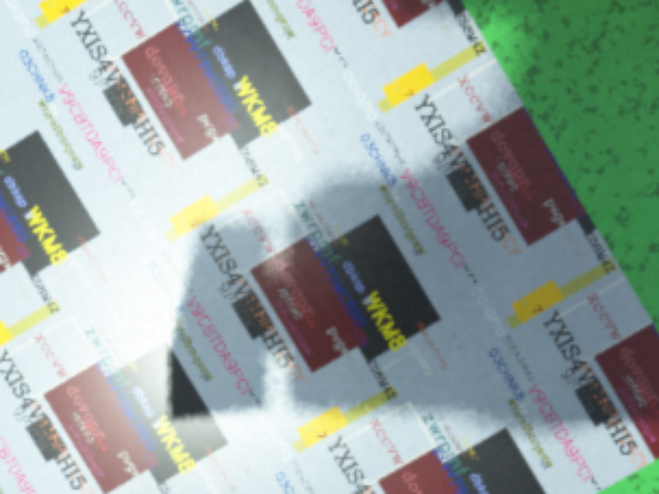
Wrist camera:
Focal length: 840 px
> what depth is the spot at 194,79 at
19.9 cm
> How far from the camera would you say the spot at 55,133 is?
20.0 cm
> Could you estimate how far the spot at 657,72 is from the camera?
19.8 cm
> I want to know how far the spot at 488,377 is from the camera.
20.4 cm
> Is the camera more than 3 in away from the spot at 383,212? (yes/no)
yes
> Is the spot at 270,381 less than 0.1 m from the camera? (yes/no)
no
